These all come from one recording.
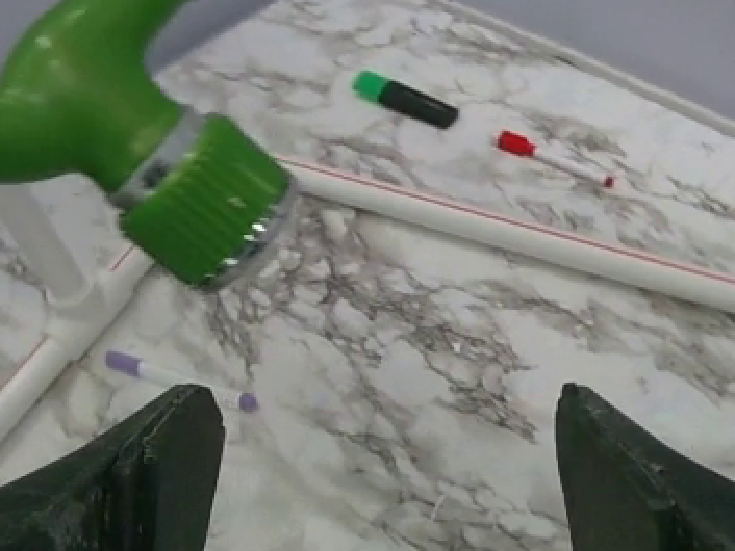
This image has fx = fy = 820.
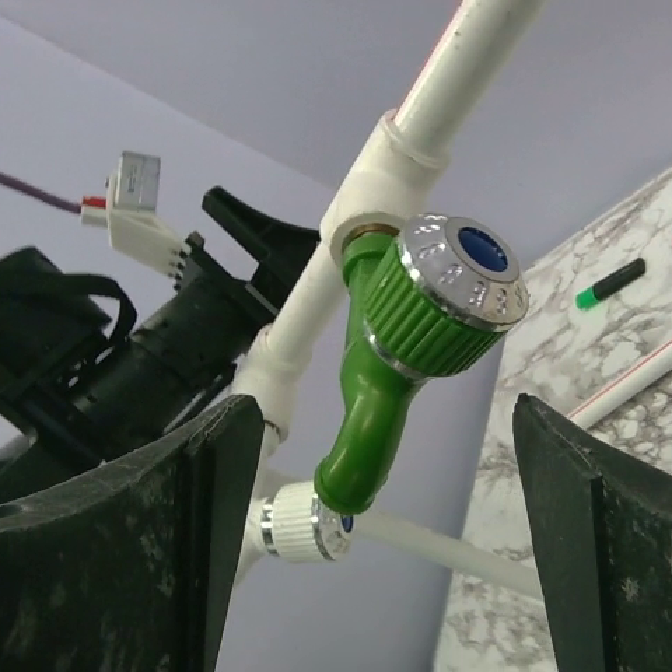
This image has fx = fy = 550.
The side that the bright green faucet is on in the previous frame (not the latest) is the left.
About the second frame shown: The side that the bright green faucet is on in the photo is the right.
